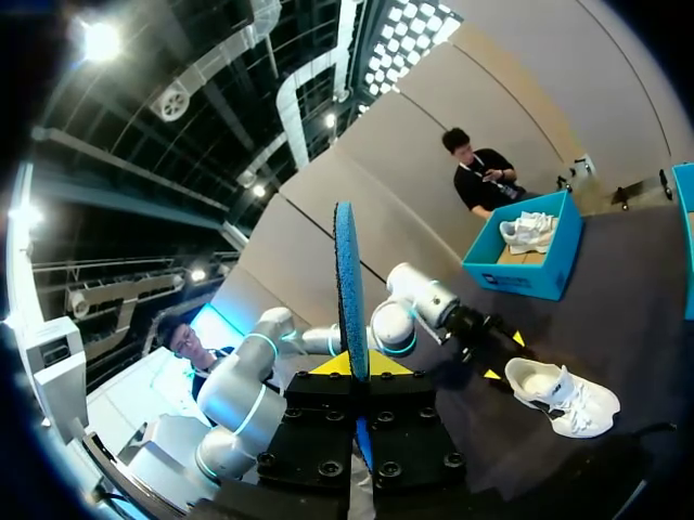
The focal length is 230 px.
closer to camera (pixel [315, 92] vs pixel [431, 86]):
pixel [431, 86]
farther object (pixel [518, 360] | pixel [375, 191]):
pixel [375, 191]
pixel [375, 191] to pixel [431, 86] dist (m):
1.2
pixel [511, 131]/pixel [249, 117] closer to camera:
pixel [511, 131]
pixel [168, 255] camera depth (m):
4.2
